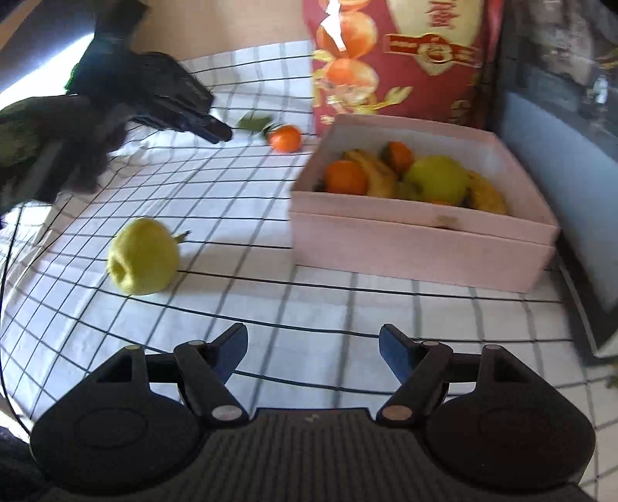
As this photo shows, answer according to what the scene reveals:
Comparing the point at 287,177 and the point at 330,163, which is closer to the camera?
the point at 330,163

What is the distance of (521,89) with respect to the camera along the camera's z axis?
0.271m

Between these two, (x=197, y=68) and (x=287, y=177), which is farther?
(x=197, y=68)

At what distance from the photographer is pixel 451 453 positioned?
4.1 cm

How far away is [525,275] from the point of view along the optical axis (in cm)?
17.6

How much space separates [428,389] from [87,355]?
24.2cm

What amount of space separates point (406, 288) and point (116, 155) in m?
0.563

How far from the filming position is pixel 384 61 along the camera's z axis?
28.6 centimetres

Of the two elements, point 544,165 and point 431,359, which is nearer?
point 431,359

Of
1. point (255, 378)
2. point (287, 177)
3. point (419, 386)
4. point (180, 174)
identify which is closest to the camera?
point (419, 386)

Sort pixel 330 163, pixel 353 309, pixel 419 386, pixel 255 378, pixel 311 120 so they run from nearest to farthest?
pixel 419 386 → pixel 255 378 → pixel 353 309 → pixel 330 163 → pixel 311 120

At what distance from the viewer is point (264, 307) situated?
20.2 cm

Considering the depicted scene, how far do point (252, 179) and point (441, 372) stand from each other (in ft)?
1.057

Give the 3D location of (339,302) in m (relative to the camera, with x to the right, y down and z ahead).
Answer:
(0.018, 0.029, 0.201)

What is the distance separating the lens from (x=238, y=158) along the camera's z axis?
1.304ft

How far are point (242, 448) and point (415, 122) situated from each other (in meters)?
0.349

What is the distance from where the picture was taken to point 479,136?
28.1cm

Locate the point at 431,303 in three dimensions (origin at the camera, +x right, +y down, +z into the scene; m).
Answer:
(0.085, 0.031, 0.193)

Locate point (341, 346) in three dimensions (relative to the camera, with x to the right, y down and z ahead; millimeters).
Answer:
(18, 54, 176)

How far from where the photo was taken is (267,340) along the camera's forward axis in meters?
0.183

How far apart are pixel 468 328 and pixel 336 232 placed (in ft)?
0.379

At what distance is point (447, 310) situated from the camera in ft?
0.615

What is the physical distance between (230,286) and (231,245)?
0.164ft
